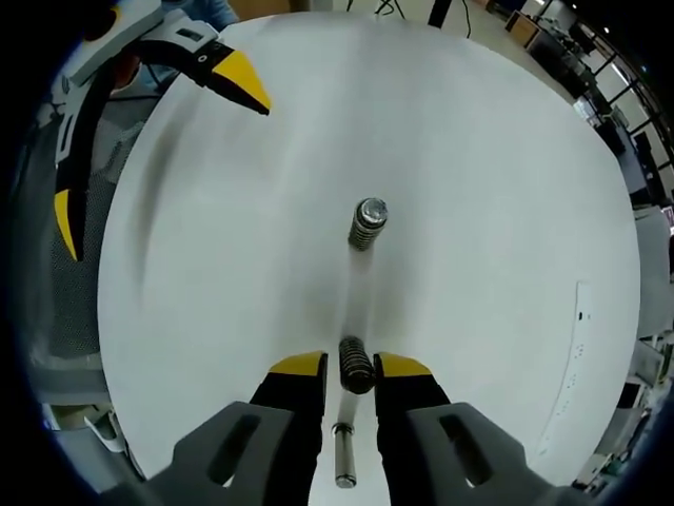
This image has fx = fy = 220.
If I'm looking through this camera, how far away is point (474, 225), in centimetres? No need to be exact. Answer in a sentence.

Point (474, 225) appears at a camera distance of 16 centimetres.

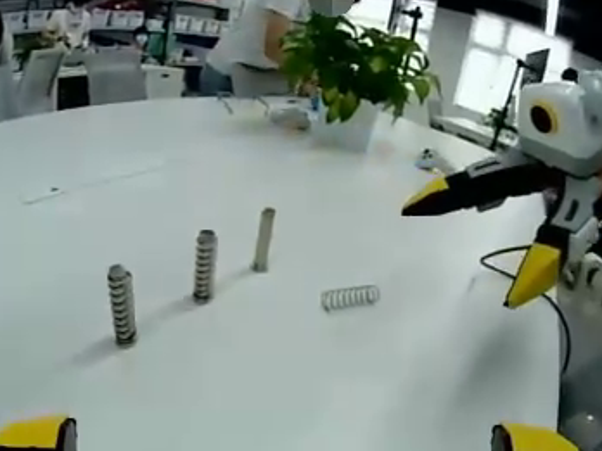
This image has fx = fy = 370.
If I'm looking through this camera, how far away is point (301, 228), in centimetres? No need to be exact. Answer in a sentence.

Point (301, 228) appears at a camera distance of 42 centimetres.

